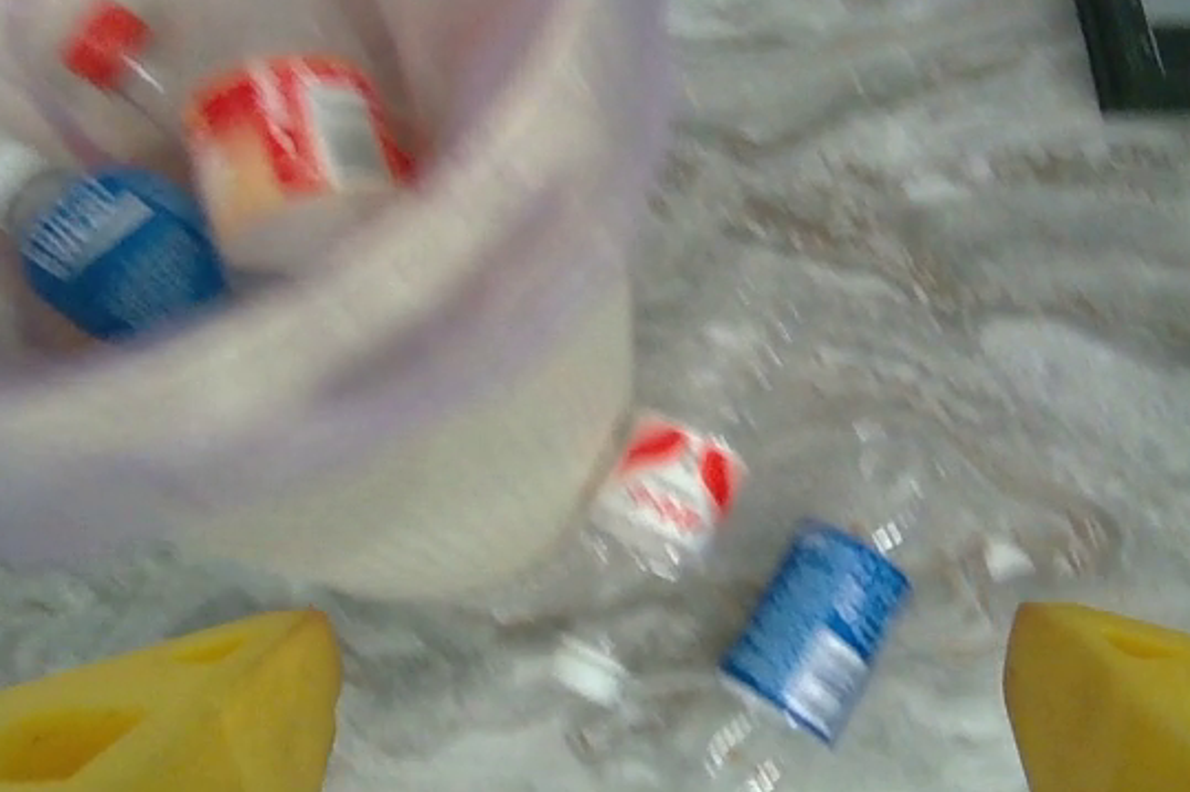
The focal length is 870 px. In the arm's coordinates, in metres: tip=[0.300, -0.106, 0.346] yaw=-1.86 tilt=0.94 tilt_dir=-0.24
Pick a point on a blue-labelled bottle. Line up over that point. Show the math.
Blue-labelled bottle: pixel (820, 627)
Going straight down, the gripper lands at: (719, 759)
Error right in the picture: about 0.045 m
Error up in the picture: about 0.047 m
Picture right, in the arm's axes = (cos(yaw), sin(yaw)) = (cos(-1.86), sin(-1.86)) = (-0.285, -0.958)
Picture up, in the arm's axes = (-sin(yaw), cos(yaw)) = (0.958, -0.285)
Move = error right * picture right + error up * picture up = 0.045 * (-0.285, -0.958) + 0.047 * (0.958, -0.285) = (0.032, -0.057) m
Goal = tip + move = (0.300, -0.106) + (0.032, -0.057) = (0.332, -0.163) m
Distance to move = sqrt(0.032^2 + (-0.057)^2) = 0.065 m
Lined up to begin with (within 0.02 m)? 0.065 >= 0.02, so no
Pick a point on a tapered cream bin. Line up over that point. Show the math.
Tapered cream bin: pixel (603, 131)
Going straight down, the gripper lands at: (719, 759)
Error right in the picture: about -0.019 m
Error up in the picture: about 0.126 m
Picture right, in the arm's axes = (cos(yaw), sin(yaw)) = (cos(-1.86), sin(-1.86)) = (-0.285, -0.958)
Picture up, in the arm's axes = (-sin(yaw), cos(yaw)) = (0.958, -0.285)
Move = error right * picture right + error up * picture up = -0.019 * (-0.285, -0.958) + 0.126 * (0.958, -0.285) = (0.126, -0.018) m
Goal = tip + move = (0.300, -0.106) + (0.126, -0.018) = (0.426, -0.124) m
Distance to move = sqrt(0.126^2 + (-0.018)^2) = 0.127 m
Lined up to begin with (within 0.02 m)? 0.127 >= 0.02, so no
